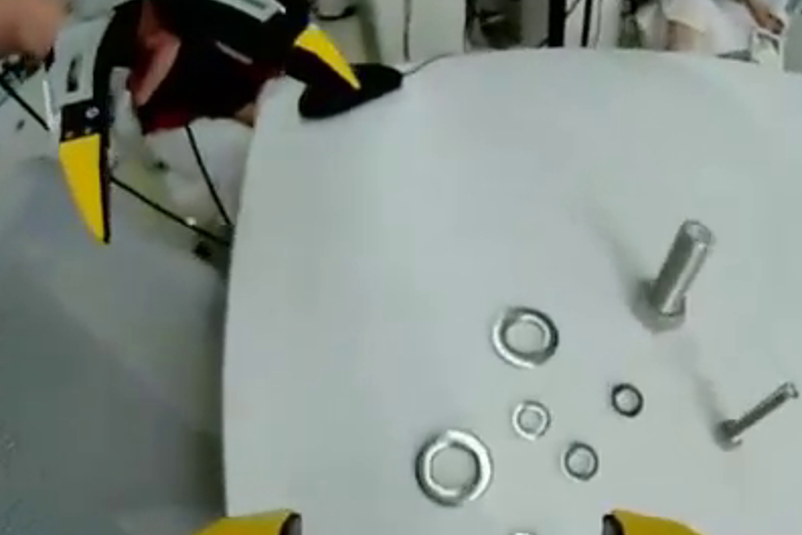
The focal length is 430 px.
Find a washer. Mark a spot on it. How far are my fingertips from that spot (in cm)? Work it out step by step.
Where the fingertips would meet: pixel (442, 527), depth ≈ 12.5 cm
Washer: pixel (462, 442), depth ≈ 19.6 cm
Ahead = object depth - fingertip depth = 19.6 - 12.5 = 7.1 cm
Right of the fingertips ≈ 1.2 cm
Down from the fingertips ≈ -1.0 cm
Distance = √(ahead² + right² + down²) = √(7.1² + 1.2² + (-1.0)²) = 7.3 cm
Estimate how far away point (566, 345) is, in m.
0.218
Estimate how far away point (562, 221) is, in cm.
26.7
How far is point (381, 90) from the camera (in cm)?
37.2
